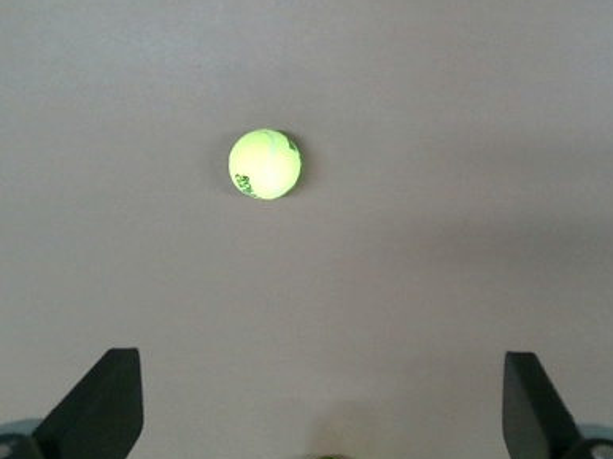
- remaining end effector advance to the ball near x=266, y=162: 41.9 cm
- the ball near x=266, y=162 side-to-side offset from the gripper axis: left: 7.9 cm
